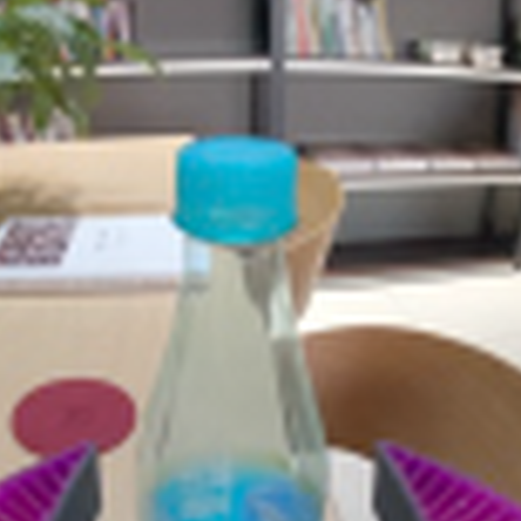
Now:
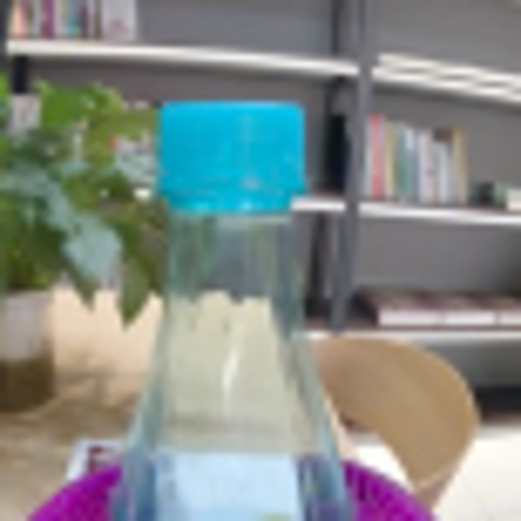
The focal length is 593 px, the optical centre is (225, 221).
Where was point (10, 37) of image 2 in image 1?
out of view
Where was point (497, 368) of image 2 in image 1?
[441, 217]
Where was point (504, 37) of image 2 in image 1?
out of view
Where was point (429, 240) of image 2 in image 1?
[363, 97]
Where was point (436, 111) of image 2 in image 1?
out of view
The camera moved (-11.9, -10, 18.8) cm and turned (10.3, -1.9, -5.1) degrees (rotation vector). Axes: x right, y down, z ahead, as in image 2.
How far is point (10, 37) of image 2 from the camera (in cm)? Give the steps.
Same point in image 1: out of view, so can't triangulate
Estimated depth ≈ 164.1 cm
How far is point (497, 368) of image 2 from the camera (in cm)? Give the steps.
Same point in image 1: (441, 217)
Lens distortion: too large to triangulate
Estimated depth ≈ 229.9 cm
